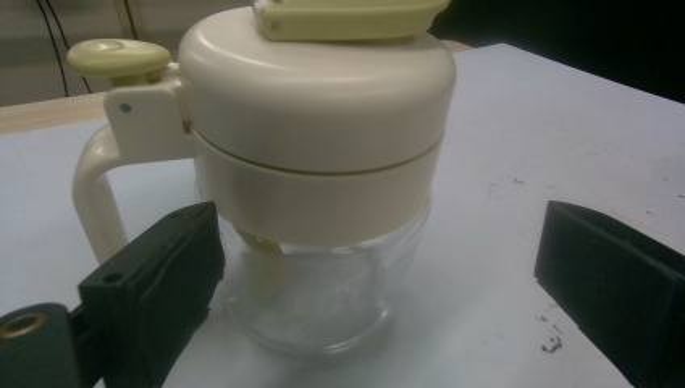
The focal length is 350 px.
If a slot were cut just big enough for the lid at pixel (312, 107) to pass through lying flat, could the pale yellow handle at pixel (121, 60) also pass through it? yes
If the pale yellow handle and the lid swapped places, would the pale yellow handle end up farther left in the picture? no
Compared with the pale yellow handle, is the lid the object that calls for a narrower grip from the robot hand? no
If the pale yellow handle is pushed straight away from the lid, which way does the pale yellow handle slide in the image, right or left? left
